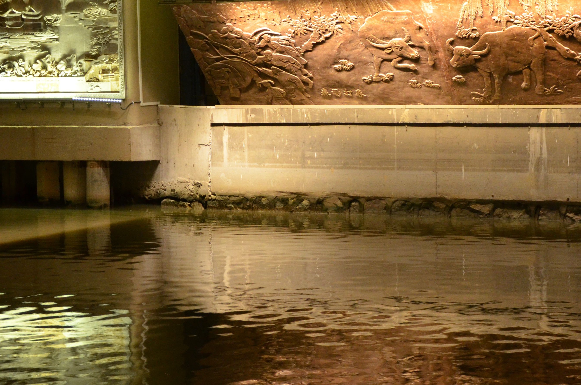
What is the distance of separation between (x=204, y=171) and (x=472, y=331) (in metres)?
11.0

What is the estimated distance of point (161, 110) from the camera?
18345 mm

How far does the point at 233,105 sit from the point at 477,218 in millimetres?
5161

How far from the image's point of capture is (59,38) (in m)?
18.1

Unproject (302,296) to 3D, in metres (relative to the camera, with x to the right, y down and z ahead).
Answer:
(0.12, 0.95, 9.11)

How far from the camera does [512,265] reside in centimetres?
1065

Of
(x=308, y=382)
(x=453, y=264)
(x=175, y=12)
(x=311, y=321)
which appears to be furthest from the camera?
(x=175, y=12)

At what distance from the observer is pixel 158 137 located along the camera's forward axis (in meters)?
18.3

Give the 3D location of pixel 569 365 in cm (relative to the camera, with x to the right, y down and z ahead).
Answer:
(182, 113, 637)

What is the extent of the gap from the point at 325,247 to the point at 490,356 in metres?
5.73

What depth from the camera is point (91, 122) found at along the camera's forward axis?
18.0 metres

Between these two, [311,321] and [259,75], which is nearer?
[311,321]

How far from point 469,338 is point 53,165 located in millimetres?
13045

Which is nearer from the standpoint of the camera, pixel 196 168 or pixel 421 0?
pixel 421 0

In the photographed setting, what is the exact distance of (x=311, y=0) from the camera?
16.3m

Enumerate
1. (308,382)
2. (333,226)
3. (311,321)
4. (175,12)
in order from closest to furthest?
(308,382), (311,321), (333,226), (175,12)

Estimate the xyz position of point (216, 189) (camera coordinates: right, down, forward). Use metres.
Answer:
(-1.30, -0.06, 17.97)

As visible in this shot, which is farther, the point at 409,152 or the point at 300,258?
the point at 409,152

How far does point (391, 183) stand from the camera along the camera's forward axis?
16478mm

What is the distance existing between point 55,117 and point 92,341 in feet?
37.4

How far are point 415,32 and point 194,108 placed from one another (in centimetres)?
444

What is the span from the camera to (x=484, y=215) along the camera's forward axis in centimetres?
1561

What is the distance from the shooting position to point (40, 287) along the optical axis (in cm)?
990
